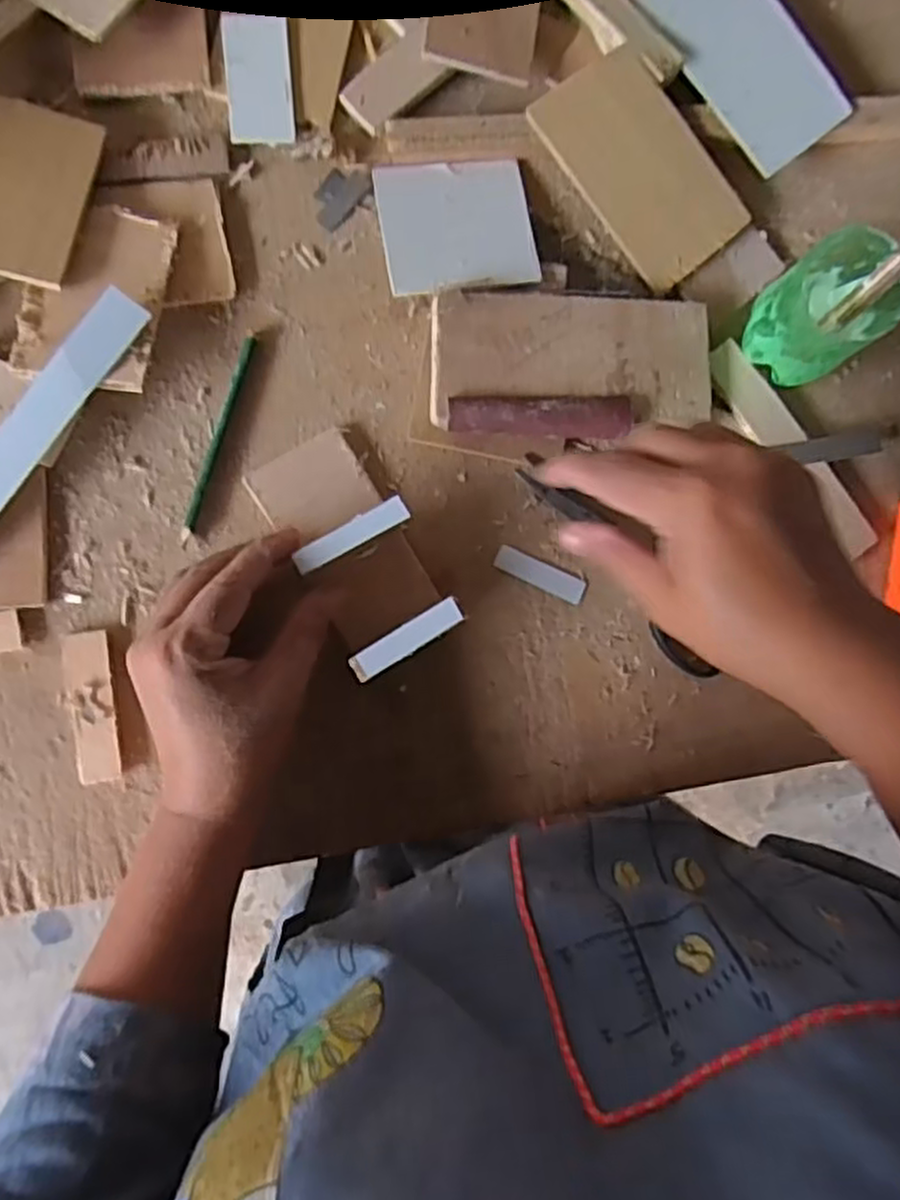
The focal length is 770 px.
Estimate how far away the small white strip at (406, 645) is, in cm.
34.9
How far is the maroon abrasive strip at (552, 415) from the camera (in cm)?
39.7
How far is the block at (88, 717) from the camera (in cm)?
38.8
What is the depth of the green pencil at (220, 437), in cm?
40.6
